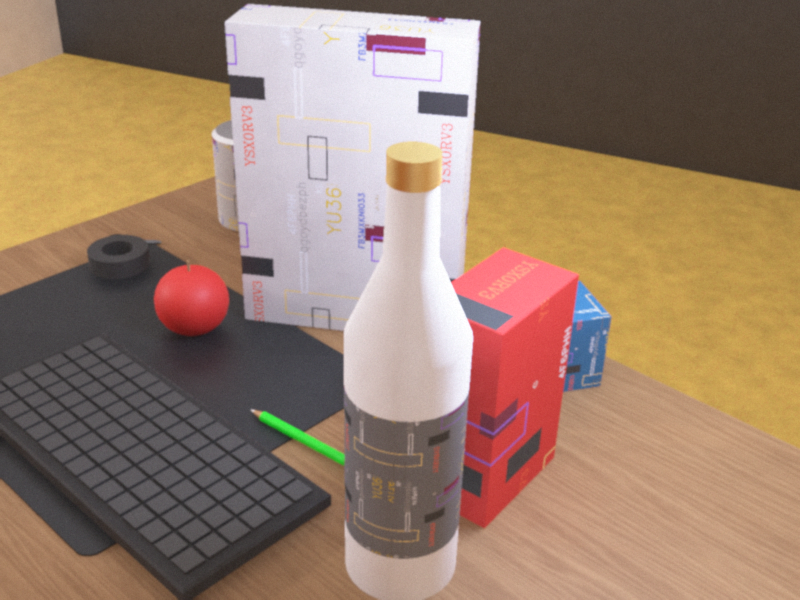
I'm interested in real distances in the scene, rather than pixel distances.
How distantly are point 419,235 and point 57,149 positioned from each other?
10.790 ft

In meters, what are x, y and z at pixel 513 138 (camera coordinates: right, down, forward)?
(0.434, -0.617, 3.723)

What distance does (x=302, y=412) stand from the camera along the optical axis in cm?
80.7

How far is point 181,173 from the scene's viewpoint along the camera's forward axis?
11.058 feet

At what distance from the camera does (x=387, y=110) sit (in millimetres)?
795

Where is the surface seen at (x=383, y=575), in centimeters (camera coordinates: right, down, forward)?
(-1.1, 17.8, 62.9)

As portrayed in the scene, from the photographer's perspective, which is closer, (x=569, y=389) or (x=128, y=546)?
(x=128, y=546)

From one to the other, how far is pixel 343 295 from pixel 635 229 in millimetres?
2343

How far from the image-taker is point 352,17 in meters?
0.799

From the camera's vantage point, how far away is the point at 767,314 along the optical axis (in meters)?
2.662

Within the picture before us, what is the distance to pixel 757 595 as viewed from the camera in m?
0.652

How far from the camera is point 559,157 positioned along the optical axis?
357.4 centimetres

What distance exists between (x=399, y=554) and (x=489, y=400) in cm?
11.5

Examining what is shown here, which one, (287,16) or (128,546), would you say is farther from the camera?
(287,16)

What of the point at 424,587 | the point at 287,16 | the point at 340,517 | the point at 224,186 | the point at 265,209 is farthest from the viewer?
the point at 224,186

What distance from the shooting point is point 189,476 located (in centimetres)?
71.4

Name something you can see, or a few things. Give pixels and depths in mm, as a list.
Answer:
- bottle (406,397): 553 mm
- pen (301,437): 768 mm

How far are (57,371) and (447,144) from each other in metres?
0.377
